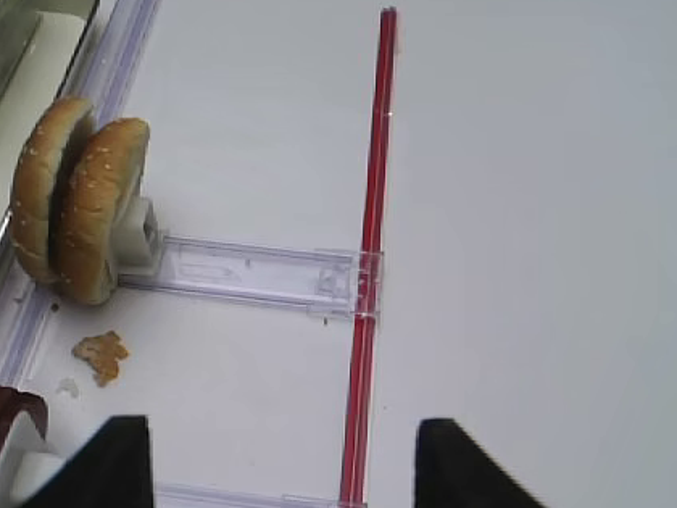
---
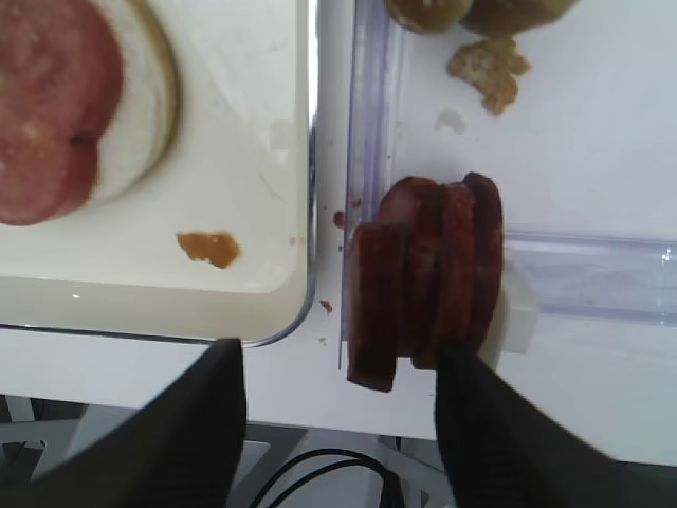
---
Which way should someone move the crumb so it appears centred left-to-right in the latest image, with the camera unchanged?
left

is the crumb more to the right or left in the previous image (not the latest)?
left

